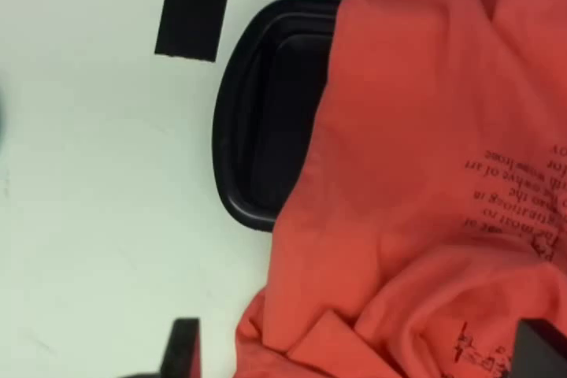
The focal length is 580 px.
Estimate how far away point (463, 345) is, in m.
0.370
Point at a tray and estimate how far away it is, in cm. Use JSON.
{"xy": [281, 125], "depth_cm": 40.9}
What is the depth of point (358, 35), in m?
0.359
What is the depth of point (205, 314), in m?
0.427
